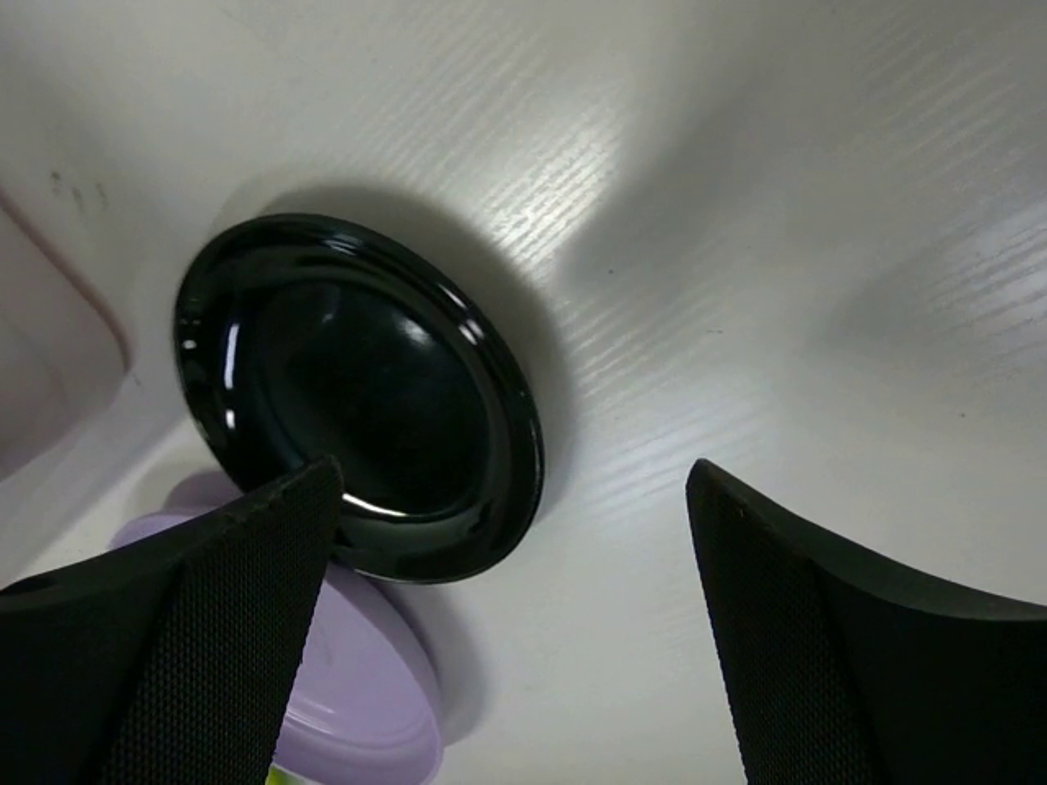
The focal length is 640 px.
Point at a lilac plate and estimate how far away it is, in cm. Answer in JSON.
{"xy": [362, 720], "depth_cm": 36.1}
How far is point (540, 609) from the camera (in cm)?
26.6
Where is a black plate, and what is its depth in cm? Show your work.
Pixel: (324, 342)
Endpoints: (188, 272), (532, 516)
Span in pixels = √((532 − 188)² + (516 − 272)²) = 422 px
Real span ≈ 14.3 cm
Distance = focal length × real span ÷ span in pixels = 640 × 14.3 ÷ 422 = 21.7 cm
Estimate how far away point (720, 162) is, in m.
0.160
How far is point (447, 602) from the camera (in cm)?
28.5
